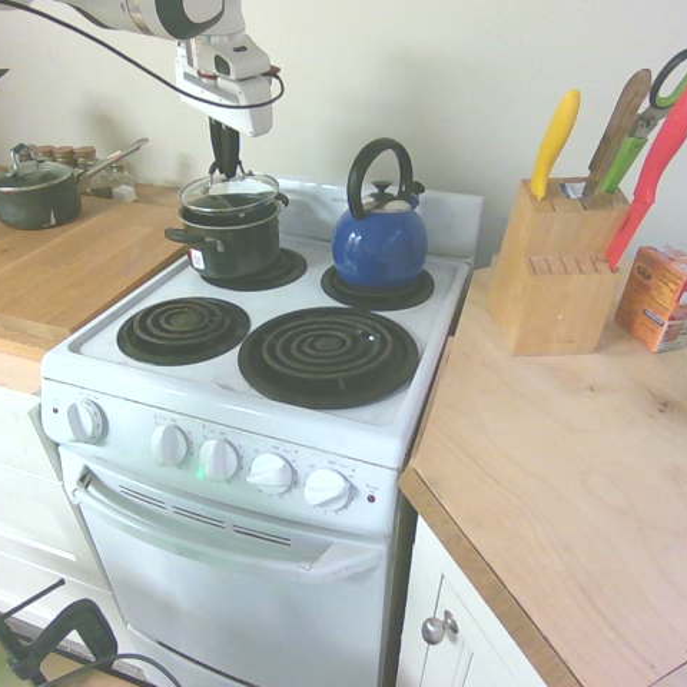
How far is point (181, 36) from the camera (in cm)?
66.5
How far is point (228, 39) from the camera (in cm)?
73.6
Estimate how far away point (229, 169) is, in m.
0.885
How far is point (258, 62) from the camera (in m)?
0.736
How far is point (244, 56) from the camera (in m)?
0.733
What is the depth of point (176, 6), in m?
0.632
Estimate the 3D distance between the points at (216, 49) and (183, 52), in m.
0.135
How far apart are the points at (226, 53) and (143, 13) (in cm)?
11.8
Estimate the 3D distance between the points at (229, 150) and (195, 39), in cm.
16.5
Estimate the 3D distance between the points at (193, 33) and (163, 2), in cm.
5.2
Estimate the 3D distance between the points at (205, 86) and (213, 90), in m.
0.022
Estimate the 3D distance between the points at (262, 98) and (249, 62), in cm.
4.6
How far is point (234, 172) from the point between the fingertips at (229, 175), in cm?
1.2
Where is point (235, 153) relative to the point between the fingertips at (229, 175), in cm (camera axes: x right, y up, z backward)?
1.5, 2.4, 3.3
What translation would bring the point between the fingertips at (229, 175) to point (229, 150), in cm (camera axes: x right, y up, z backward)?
0.8, 2.4, 4.5
